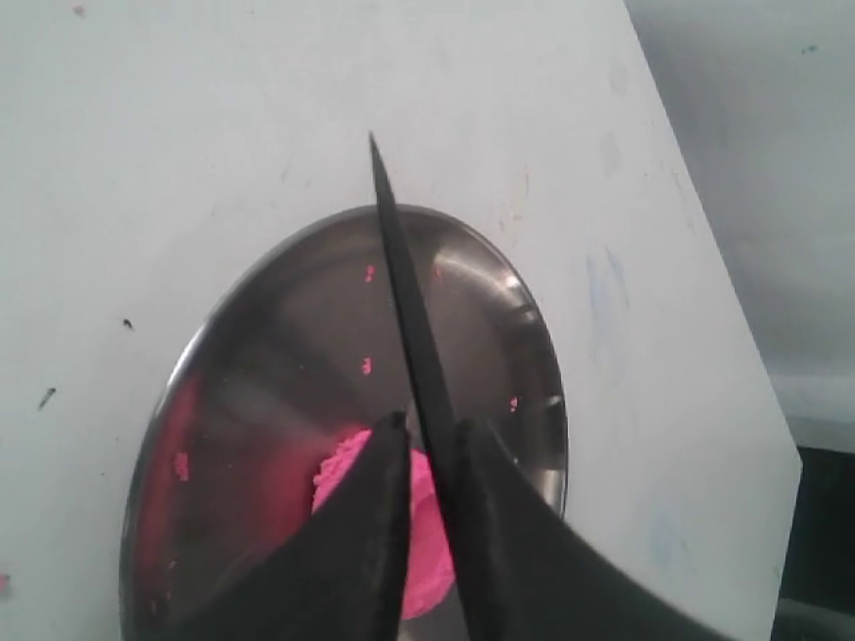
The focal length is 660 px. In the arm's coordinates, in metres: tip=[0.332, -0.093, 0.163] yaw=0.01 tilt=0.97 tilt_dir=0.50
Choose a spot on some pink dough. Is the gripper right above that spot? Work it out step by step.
Pink dough: at (429, 570)
Spot straight below the gripper: (71, 403)
Offset right in the picture ≈ 0.124 m
Offset up in the picture ≈ -0.079 m
Picture right, in the arm's axes = (cos(yaw), sin(yaw)) = (cos(0.01), sin(0.01)) = (1.000, 0.010)
Picture up, in the arm's axes = (-sin(yaw), cos(yaw)) = (-0.010, 1.000)
Move = offset right * picture right + offset up * picture up = 0.124 * (1.000, 0.010) + (-0.079) * (-0.010, 1.000) = (0.125, -0.078) m
New position = tip + move = (0.332, -0.093) + (0.125, -0.078) = (0.457, -0.171) m
Length of the move = sqrt(0.125^2 + (-0.078)^2) = 0.147 m
Lined up (within 0.02 m)? 0.147 >= 0.02, so no
